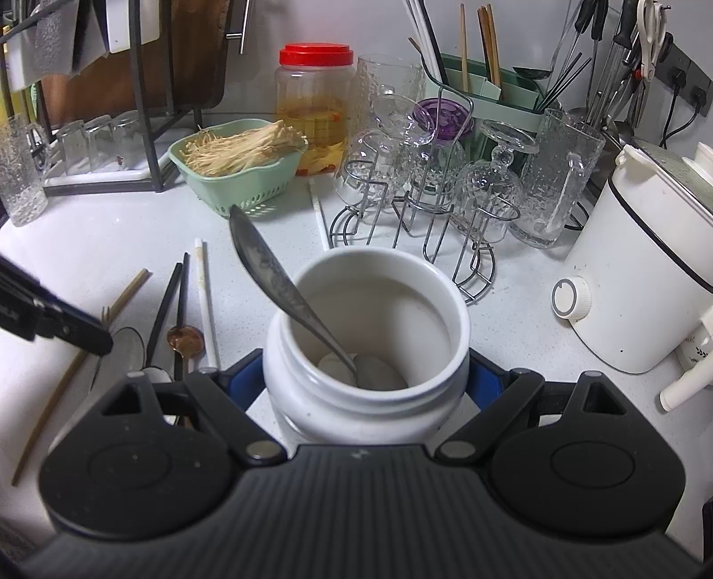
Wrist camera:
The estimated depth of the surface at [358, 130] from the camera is 37.6 cm.
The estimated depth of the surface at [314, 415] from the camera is 8.7 cm.
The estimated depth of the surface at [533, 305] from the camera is 28.8 cm.
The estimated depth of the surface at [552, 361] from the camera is 24.4 cm.
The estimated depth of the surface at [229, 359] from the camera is 21.6 cm.
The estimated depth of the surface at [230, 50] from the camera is 34.7 cm.
